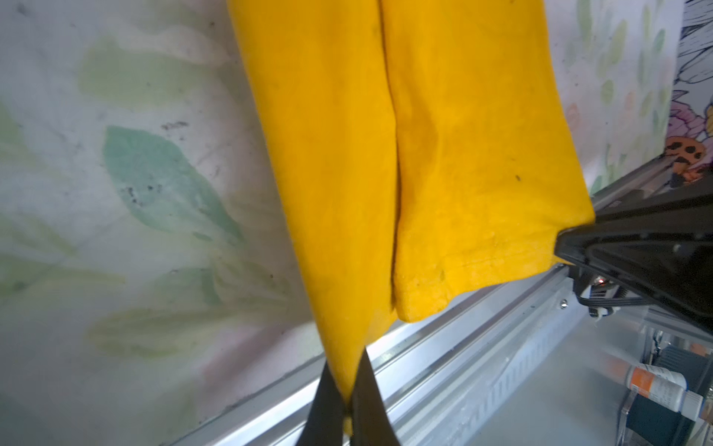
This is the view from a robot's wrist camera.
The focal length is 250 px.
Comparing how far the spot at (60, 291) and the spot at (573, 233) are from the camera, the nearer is the spot at (60, 291).
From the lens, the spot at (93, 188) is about 74 mm away.
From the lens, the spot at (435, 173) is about 113 mm away.
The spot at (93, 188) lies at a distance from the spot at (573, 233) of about 203 mm.
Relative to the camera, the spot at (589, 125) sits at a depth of 248 mm.
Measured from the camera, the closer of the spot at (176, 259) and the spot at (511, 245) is the spot at (176, 259).
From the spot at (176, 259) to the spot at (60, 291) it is 29 mm.
